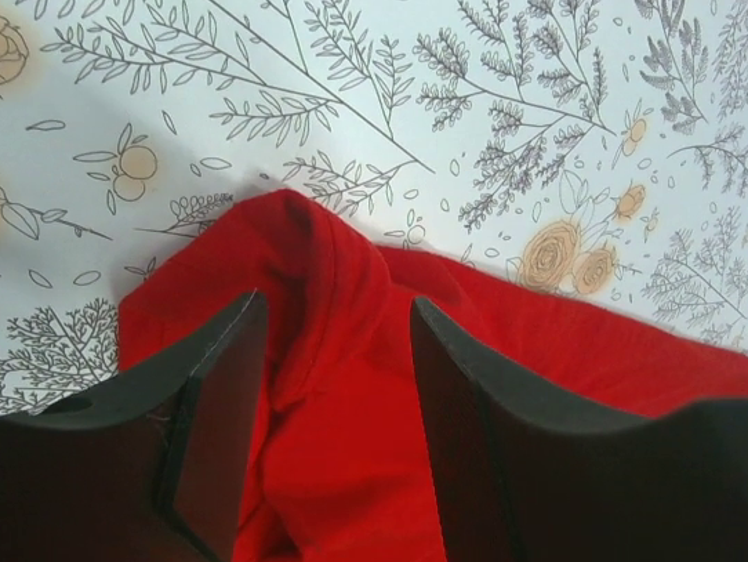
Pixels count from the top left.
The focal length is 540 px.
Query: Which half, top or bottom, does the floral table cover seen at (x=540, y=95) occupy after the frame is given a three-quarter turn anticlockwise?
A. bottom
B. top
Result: A. bottom
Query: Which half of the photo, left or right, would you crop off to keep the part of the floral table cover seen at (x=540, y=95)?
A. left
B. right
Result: A. left
